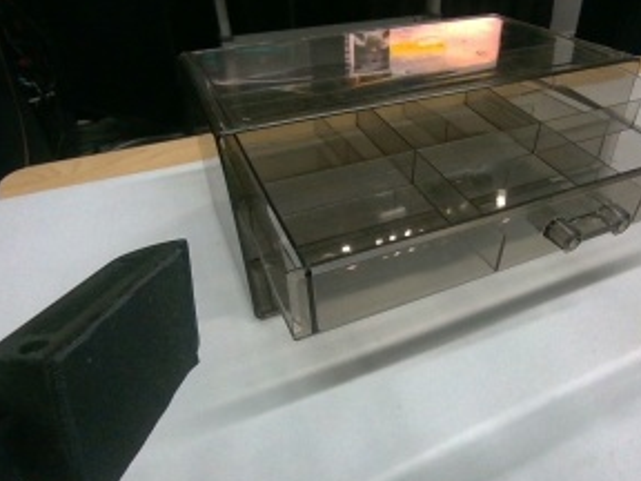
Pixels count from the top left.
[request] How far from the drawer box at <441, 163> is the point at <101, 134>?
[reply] 199 cm
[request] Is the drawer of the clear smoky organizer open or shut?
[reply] The drawer is pulled open.
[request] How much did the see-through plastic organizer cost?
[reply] I can't tell what it cost from the photo.
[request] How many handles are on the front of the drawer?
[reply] There is one handle on the front of the drawer.
